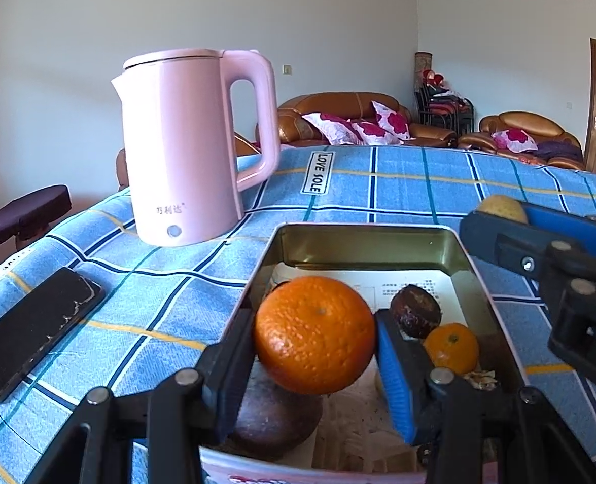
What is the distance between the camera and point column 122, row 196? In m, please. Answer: 0.421 metres from the camera.
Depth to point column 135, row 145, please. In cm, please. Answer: I'd estimate 29.3 centimetres.
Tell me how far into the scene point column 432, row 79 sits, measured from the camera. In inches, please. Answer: Estimated at 134.6 inches.
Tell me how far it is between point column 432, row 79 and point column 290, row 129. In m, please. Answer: Estimated: 2.490 metres.
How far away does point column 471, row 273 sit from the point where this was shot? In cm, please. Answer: Close to 18.6 centimetres.
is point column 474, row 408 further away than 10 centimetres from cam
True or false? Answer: False
